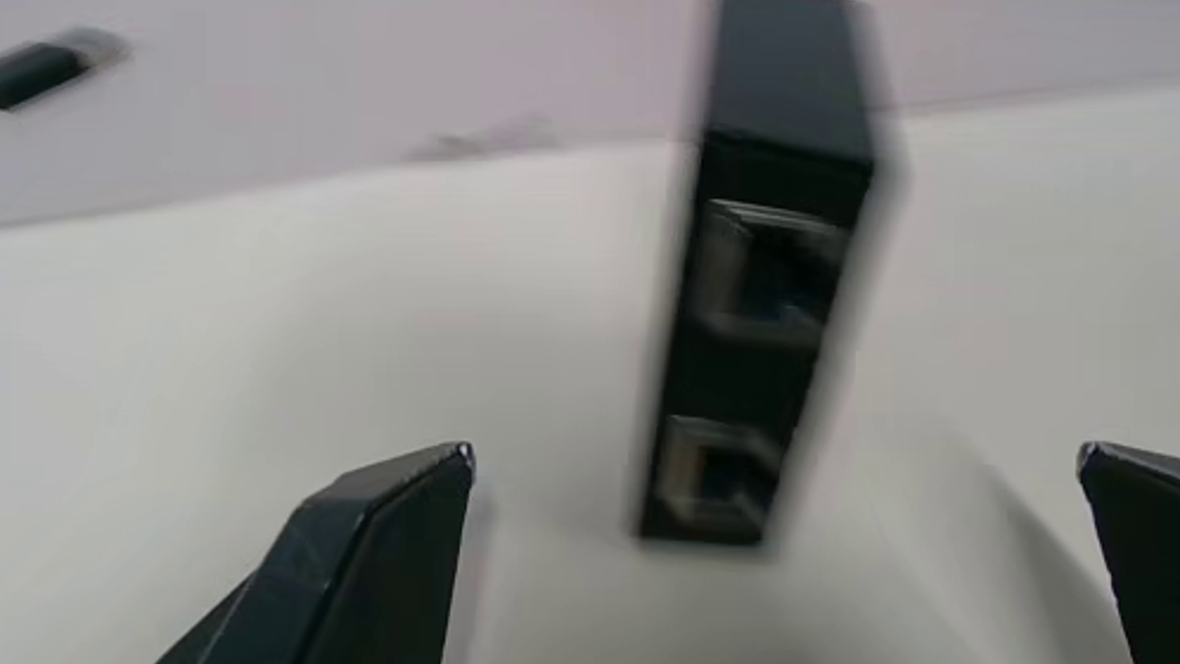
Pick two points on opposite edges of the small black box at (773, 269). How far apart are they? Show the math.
Physical size ≈ 1.4 cm
Edge pixels: (684, 255), (838, 279)
Apparent size = √((838 − 684)² + (279 − 255)²) = 156 px
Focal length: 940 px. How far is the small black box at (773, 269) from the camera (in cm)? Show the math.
Depth = focal length × physical size / apparent size = 940 × 1.4 / 156 = 8.4 cm
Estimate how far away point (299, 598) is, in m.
0.065
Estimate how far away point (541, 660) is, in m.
0.102
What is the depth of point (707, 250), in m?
0.086
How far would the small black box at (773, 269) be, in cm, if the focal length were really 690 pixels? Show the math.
Depth = focal length × physical size / apparent size = 690 × 1.4 / 156 = 6.2 cm
